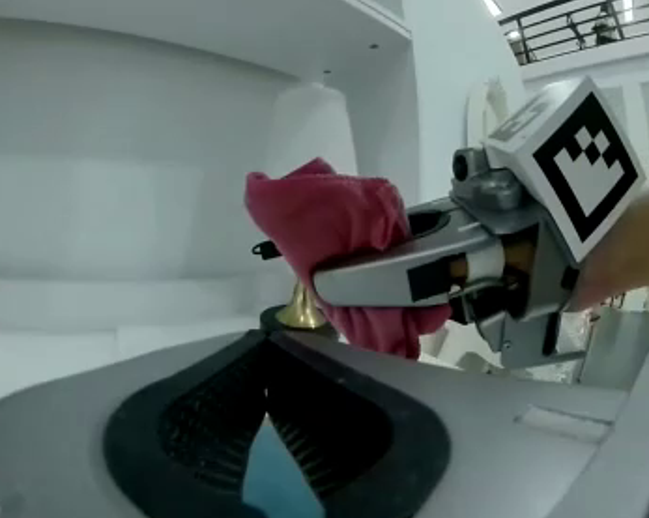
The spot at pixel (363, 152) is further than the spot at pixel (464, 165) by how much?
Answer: ~32.3 cm
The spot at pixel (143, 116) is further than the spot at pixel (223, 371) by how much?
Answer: ~27.1 cm
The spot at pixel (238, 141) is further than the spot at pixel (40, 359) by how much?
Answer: ~22.7 cm
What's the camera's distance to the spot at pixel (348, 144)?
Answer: ~38.6 cm
